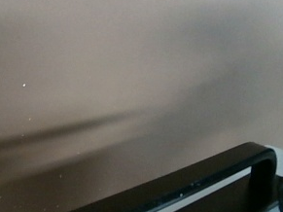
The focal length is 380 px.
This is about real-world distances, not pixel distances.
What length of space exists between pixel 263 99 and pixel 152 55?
0.251 m

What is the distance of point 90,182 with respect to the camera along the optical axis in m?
0.342

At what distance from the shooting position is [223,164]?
0.221 meters

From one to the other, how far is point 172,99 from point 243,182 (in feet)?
0.517

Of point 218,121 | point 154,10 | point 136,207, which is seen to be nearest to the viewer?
point 136,207

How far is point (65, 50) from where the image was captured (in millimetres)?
282

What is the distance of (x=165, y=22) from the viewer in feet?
1.169

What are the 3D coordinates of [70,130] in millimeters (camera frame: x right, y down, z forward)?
(-59, 20, 308)

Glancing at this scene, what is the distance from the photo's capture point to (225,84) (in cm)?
46.3

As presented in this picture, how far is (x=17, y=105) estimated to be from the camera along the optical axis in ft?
0.866

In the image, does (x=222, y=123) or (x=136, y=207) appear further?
(x=222, y=123)

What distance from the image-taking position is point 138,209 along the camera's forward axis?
0.570ft

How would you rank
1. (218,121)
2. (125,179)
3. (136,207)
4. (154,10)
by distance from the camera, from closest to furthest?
(136,207), (154,10), (125,179), (218,121)

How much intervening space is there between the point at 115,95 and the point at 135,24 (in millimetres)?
64

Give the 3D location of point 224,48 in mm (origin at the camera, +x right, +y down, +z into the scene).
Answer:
(92, -66, 439)

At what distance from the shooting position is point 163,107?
389mm

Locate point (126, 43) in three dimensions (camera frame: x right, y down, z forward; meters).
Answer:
(-0.013, -0.054, 0.326)

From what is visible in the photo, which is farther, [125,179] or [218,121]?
[218,121]

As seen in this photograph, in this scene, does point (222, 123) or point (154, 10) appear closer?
point (154, 10)

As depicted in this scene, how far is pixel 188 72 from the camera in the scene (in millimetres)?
402

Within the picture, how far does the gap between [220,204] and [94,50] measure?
15.2 centimetres

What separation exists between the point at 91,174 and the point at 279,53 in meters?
0.339

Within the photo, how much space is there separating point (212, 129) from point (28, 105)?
0.866ft
